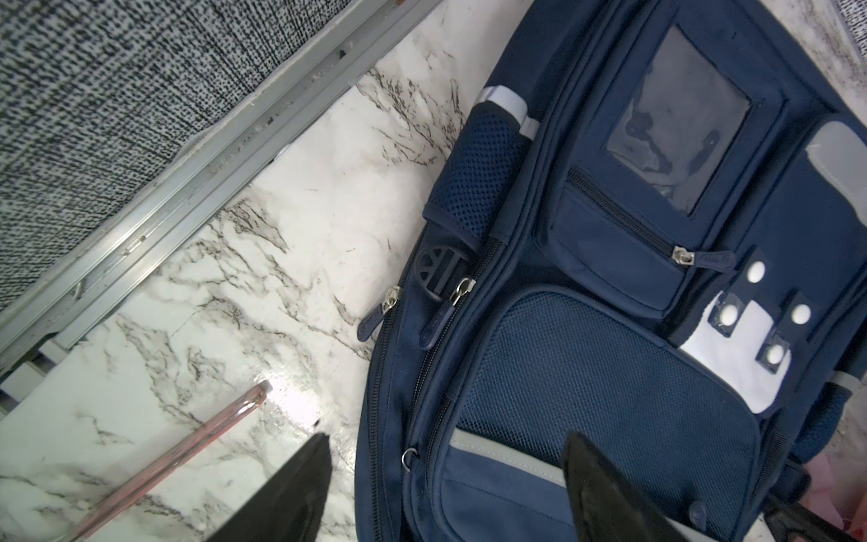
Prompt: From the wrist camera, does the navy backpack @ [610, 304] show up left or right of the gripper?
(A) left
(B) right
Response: B

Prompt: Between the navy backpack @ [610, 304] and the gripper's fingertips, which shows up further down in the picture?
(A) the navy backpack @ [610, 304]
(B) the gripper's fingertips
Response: B

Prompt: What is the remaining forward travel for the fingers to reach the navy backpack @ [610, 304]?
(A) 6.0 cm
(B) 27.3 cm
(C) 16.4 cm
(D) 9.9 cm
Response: D

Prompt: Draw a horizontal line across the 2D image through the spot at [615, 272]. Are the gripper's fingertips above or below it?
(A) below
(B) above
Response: A

